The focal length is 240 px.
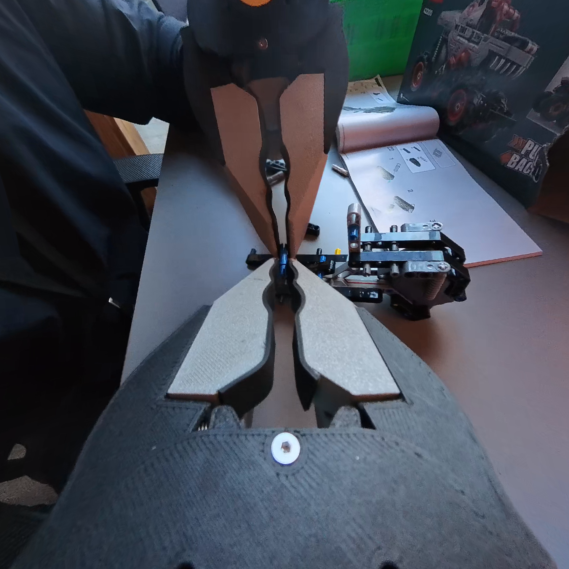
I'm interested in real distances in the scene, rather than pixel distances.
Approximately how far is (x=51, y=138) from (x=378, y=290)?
322mm

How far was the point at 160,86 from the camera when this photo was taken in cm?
30.9

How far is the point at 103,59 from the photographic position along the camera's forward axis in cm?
27.5

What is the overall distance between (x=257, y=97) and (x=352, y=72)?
15.43 inches

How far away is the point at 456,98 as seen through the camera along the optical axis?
0.903 feet

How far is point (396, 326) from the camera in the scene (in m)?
0.18

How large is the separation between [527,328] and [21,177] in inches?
16.31

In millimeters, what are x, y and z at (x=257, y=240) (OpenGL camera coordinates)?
(-27, 45, -244)

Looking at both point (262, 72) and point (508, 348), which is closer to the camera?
point (262, 72)

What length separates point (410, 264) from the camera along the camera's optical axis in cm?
14.0

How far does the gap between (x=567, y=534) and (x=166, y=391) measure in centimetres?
20.7

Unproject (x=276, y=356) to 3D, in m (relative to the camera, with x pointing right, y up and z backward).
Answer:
(-0.006, -0.054, -0.180)

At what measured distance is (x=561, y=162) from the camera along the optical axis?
0.656 feet

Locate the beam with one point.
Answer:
(308,258)

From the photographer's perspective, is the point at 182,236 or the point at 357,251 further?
the point at 182,236

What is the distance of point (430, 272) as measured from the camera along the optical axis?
135mm

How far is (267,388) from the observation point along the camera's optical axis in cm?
7.7

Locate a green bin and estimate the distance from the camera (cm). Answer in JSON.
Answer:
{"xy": [378, 30], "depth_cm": 36.9}

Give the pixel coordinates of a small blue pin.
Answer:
(281, 265)

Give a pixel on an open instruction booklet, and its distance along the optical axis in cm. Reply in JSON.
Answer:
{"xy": [431, 191], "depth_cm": 25.9}

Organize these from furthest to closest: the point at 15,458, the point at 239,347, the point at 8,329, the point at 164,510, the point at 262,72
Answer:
the point at 15,458 > the point at 8,329 > the point at 262,72 > the point at 239,347 > the point at 164,510
